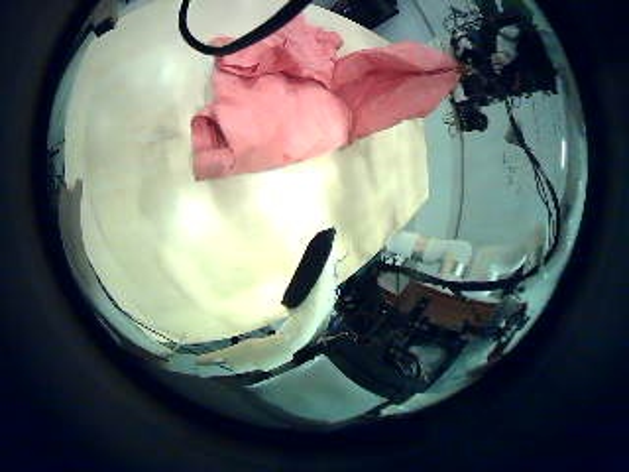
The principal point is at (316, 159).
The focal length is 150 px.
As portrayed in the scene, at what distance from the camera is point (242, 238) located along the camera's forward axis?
20.7cm

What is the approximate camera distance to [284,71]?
0.226 m

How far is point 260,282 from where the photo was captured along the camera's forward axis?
21.4 centimetres

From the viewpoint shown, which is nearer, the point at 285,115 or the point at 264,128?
the point at 264,128

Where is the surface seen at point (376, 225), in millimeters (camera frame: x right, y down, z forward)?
(174, 192, 395)

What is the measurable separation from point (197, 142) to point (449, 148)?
4.285 feet

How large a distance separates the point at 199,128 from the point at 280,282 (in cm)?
30.7

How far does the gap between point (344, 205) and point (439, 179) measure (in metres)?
1.080

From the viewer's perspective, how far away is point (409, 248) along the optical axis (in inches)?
16.09

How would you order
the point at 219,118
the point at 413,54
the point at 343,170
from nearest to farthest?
the point at 219,118 → the point at 413,54 → the point at 343,170

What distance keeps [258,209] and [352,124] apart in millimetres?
234

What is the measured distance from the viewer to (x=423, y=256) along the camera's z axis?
0.360 m

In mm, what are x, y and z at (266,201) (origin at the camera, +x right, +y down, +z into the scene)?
(-83, 70, 233)

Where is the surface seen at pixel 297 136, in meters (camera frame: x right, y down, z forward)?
(-0.029, -0.034, 0.224)

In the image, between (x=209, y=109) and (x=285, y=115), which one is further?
(x=285, y=115)

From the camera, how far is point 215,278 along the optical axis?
17.1cm

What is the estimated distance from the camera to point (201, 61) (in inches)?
6.69

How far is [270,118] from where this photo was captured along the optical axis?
19.3cm

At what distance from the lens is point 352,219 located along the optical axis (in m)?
0.341

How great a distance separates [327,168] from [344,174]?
0.170 ft

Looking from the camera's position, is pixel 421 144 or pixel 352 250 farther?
pixel 421 144

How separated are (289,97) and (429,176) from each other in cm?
123.8

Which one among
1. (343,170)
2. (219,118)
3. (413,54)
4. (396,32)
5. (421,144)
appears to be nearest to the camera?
(219,118)
